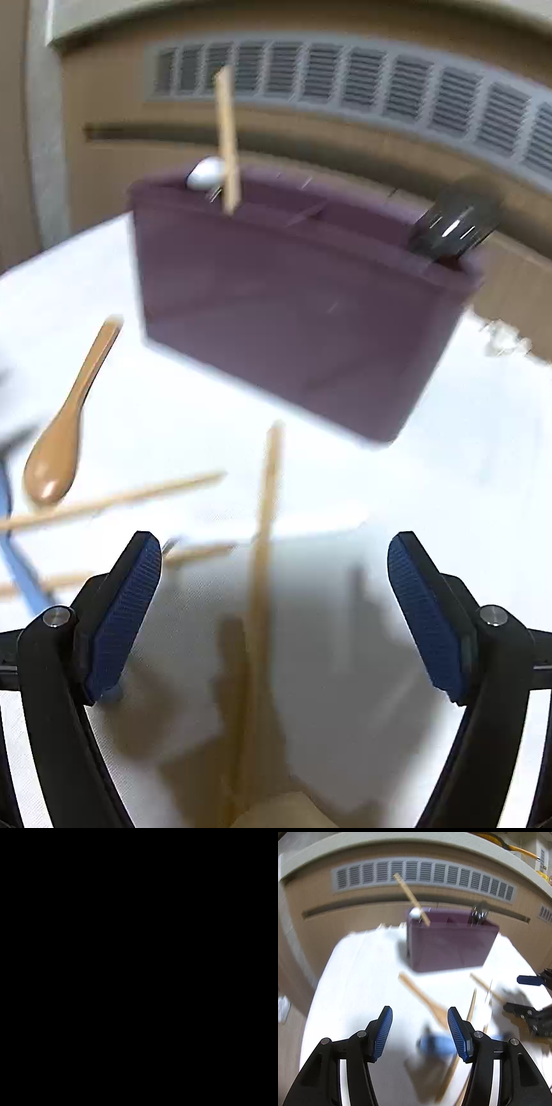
From where this photo was taken, how far away is the wooden chopstick @ (411, 899) (centimetres)? Leave out the unit.

22.6

the depth at the grey vent grille @ (423, 874) (centimetres)? Leave out the unit.

27.3

Is the purple utensil holder @ (450, 943) less than 39 cm from the camera? (Y/N)

Y

